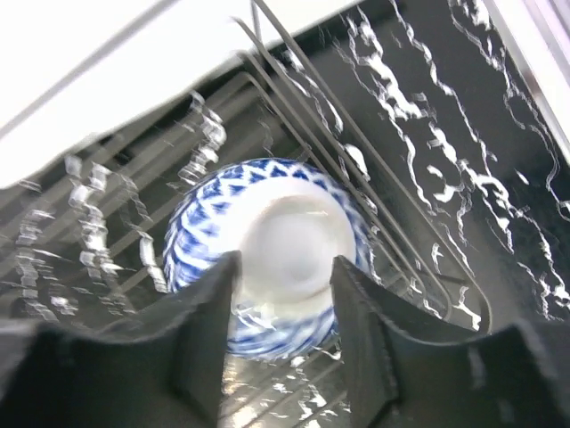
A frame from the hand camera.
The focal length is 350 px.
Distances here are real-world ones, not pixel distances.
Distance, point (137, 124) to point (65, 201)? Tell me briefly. The Euclidean distance from point (137, 124) to point (65, 201) measures 9.7 cm.
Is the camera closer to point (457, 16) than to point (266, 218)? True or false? false
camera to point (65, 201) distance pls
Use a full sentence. Seen from the camera, point (65, 201) lies at a depth of 31.4 cm.
